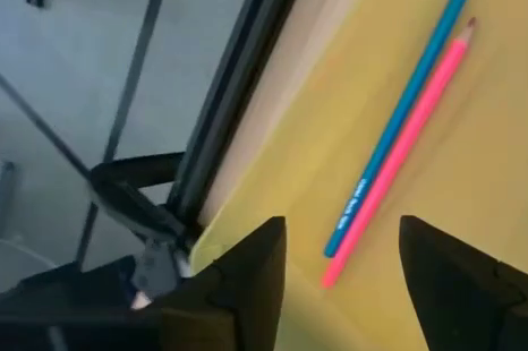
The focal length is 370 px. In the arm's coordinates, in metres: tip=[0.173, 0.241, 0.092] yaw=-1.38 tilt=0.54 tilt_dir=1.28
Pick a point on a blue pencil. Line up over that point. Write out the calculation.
Blue pencil: pixel (400, 117)
Spot straight below the gripper: (420, 187)
Error right in the picture ≈ -0.011 m
Error up in the picture ≈ 0.039 m
Picture right, in the arm's axes = (cos(yaw), sin(yaw)) = (cos(-1.38), sin(-1.38)) = (0.190, -0.982)
Picture up, in the arm's axes = (-sin(yaw), cos(yaw)) = (0.982, 0.190)
Move = error right * picture right + error up * picture up = -0.011 * (0.190, -0.982) + 0.039 * (0.982, 0.190) = (0.036, 0.018) m
Goal = tip + move = (0.173, 0.241) + (0.036, 0.018) = (0.209, 0.259) m
Distance to move = sqrt(0.036^2 + 0.018^2) = 0.040 m
Lined up before moving (within 0.02 m)? 0.040 >= 0.02, so no
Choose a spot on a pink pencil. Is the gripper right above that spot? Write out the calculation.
Pink pencil: pixel (406, 150)
Spot straight below the gripper: (420, 187)
Error right in the picture ≈ -0.008 m
Error up in the picture ≈ 0.021 m
Picture right, in the arm's axes = (cos(yaw), sin(yaw)) = (cos(-1.38), sin(-1.38)) = (0.190, -0.982)
Picture up, in the arm's axes = (-sin(yaw), cos(yaw)) = (0.982, 0.190)
Move = error right * picture right + error up * picture up = -0.008 * (0.190, -0.982) + 0.021 * (0.982, 0.190) = (0.019, 0.012) m
Goal = tip + move = (0.173, 0.241) + (0.019, 0.012) = (0.192, 0.253) m
Distance to move = sqrt(0.019^2 + 0.012^2) = 0.022 m
Lined up (within 0.02 m)? 0.022 >= 0.02, so no
